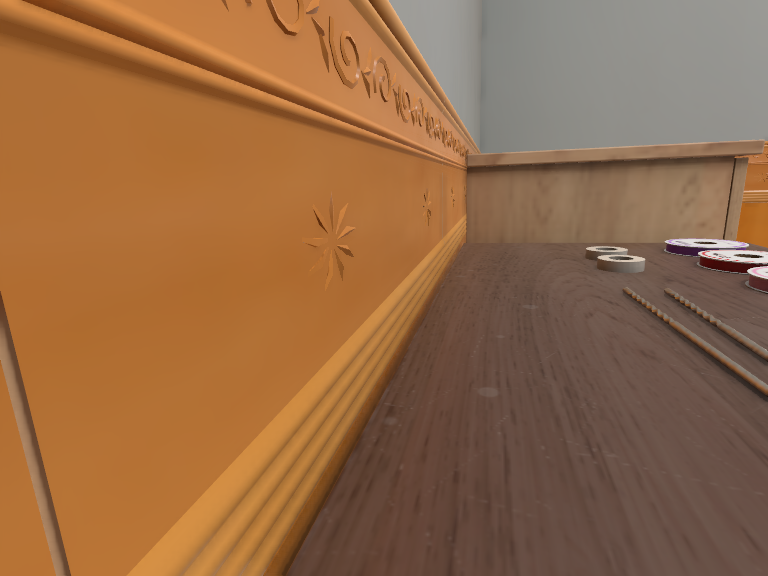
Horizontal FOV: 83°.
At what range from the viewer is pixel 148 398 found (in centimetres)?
7.4

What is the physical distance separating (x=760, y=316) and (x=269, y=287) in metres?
0.37

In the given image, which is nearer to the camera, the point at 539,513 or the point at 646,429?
the point at 539,513

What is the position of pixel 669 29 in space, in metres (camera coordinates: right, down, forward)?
(0.884, -0.800, 1.341)

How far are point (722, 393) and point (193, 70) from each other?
0.828ft

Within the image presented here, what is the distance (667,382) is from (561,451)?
0.09m

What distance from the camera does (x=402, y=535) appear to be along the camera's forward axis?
131mm

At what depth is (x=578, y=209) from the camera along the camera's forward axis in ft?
2.49

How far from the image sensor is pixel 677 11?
52.19 inches

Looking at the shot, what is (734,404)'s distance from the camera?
198mm

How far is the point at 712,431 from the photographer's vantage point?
0.18 meters

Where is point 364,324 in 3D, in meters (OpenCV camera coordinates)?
(-0.009, 0.016, 0.195)

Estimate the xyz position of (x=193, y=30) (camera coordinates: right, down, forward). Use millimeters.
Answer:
(-36, -49, 82)

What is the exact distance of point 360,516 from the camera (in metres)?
0.14

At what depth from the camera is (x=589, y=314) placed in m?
0.34

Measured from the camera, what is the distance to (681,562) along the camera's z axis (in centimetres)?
11.8

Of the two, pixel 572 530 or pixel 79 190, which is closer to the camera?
pixel 79 190

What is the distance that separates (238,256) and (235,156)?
0.88 inches

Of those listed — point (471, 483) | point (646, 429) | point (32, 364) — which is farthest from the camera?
point (646, 429)

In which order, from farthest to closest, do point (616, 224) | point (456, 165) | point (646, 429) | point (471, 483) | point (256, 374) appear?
point (616, 224) → point (456, 165) → point (646, 429) → point (471, 483) → point (256, 374)

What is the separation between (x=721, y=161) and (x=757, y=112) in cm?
95.1

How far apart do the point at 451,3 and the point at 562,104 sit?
41.46 inches

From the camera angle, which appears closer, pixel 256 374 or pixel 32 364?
pixel 32 364
